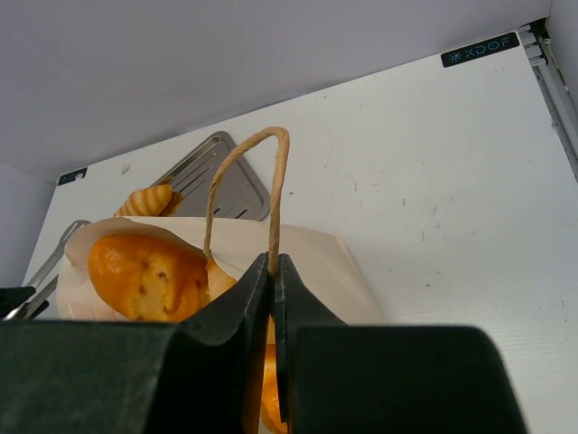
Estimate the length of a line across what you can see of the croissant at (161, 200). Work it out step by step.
Physical size: about 10.8 cm
Endpoints: (126, 200), (181, 200)
Size in the image = 181 - 126 = 55 px
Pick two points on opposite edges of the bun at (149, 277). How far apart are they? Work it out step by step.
Physical size: about 10.6 cm
Endpoints: (89, 274), (207, 281)
Size in the image = sqrt((207 - 89)^2 + (281 - 274)^2) = 118 px
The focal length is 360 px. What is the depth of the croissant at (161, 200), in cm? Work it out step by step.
Depth = focal length * physical size / size in the image = 360 * 10.8 / 55 = 70.7 cm
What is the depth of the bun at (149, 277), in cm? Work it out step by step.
Depth = focal length * physical size / size in the image = 360 * 10.6 / 118 = 32.3 cm
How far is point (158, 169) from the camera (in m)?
0.795
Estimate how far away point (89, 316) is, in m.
0.314
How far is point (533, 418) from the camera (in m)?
0.361
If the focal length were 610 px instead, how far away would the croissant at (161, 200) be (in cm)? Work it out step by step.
Depth = focal length * physical size / size in the image = 610 * 10.8 / 55 = 119.8 cm
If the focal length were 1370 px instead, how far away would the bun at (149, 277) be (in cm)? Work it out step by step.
Depth = focal length * physical size / size in the image = 1370 * 10.6 / 118 = 123.1 cm
